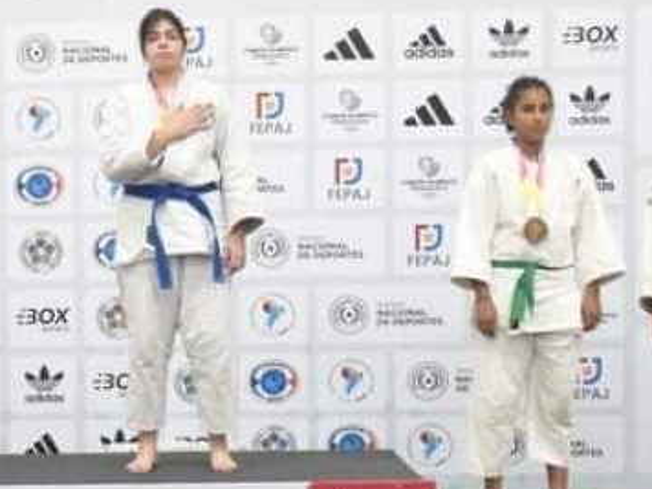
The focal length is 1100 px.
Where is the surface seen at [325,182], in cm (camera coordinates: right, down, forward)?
(-1, -26, 456)

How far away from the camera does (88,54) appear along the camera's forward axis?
4477mm

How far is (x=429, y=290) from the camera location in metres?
4.63

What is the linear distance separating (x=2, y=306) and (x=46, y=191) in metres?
0.52

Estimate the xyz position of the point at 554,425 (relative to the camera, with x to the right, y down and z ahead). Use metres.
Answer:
(0.74, 0.60, 3.78)

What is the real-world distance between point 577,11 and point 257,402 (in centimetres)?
205

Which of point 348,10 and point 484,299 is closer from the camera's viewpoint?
point 484,299

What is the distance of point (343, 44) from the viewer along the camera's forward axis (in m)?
4.55

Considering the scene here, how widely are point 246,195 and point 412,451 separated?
63.0 inches

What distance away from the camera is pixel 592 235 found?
3821 mm

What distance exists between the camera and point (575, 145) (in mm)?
4642

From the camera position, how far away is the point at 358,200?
4.58 metres

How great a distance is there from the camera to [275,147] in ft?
14.9

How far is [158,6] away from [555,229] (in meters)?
1.86

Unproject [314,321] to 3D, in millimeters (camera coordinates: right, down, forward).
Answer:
(-54, 318, 4582)

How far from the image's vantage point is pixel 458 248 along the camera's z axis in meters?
3.73

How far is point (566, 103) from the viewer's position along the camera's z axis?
15.2 ft

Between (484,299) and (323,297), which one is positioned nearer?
(484,299)

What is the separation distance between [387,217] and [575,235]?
96 cm

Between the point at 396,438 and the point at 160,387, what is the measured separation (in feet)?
4.54
